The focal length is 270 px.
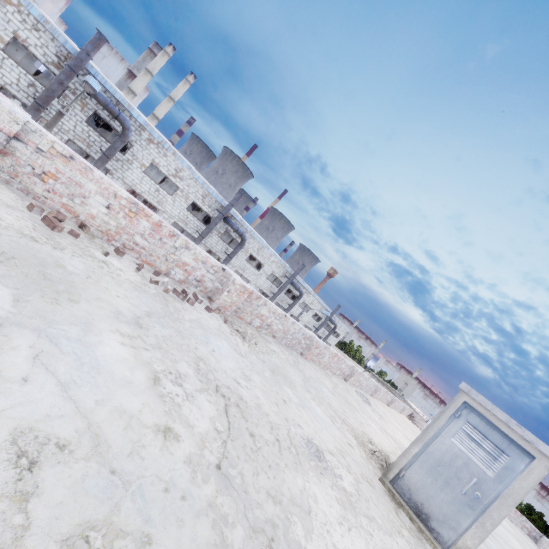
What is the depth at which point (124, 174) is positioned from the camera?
20.9 meters

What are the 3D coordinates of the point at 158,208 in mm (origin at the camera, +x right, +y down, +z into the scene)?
(-9891, -5657, 23359)

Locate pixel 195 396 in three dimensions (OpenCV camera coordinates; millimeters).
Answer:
(-801, 1233, 2770)

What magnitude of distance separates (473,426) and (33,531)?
19.0ft

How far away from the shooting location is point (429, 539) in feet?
14.0

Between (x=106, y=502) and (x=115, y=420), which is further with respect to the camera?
(x=115, y=420)

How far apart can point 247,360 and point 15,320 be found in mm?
3427

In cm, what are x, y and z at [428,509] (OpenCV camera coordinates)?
(249, 380, 445)

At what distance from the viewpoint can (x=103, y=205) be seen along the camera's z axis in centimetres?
410

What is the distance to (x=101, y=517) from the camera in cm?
135

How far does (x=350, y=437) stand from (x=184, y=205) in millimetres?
23087

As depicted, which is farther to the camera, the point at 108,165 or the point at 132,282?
the point at 108,165

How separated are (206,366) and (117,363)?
1.32 meters

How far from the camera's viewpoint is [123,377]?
224 cm

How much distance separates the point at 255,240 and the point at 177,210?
9.18m

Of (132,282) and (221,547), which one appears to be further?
(132,282)

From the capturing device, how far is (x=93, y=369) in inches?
81.7

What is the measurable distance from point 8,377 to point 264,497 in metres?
2.09

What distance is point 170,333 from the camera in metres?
3.48

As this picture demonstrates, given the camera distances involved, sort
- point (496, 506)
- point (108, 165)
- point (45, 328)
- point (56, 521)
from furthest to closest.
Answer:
point (108, 165)
point (496, 506)
point (45, 328)
point (56, 521)

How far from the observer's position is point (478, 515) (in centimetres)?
414

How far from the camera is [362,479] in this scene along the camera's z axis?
4.34m

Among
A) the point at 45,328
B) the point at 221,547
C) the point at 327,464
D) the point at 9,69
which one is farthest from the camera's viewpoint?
the point at 9,69
